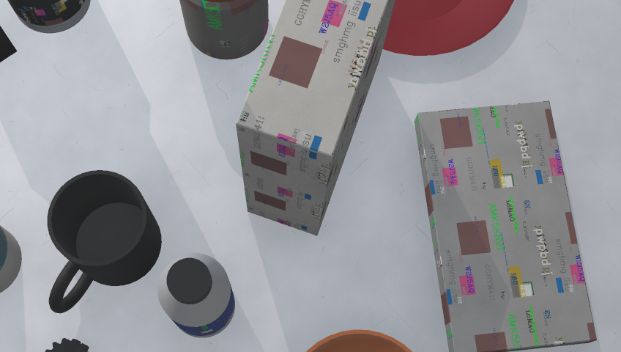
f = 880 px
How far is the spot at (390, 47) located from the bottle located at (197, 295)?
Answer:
29.4 cm.
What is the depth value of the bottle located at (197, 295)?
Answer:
59.2 cm.
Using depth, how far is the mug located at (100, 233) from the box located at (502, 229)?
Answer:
32.8 cm.
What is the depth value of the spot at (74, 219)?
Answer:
69.9 cm.
